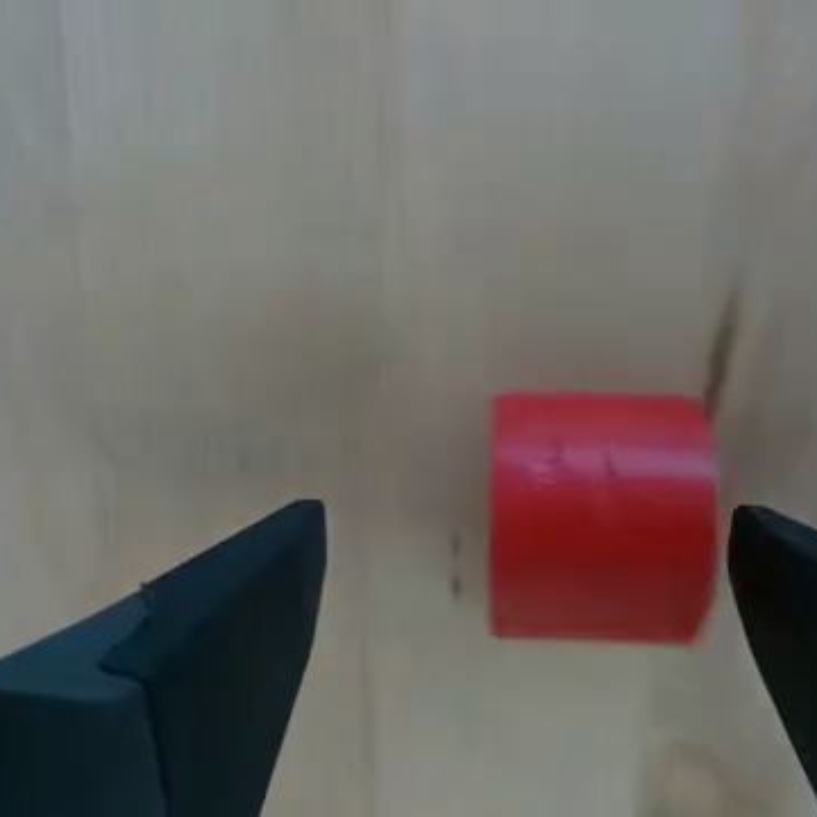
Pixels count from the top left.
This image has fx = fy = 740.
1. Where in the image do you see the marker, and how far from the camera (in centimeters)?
Not in this picture.
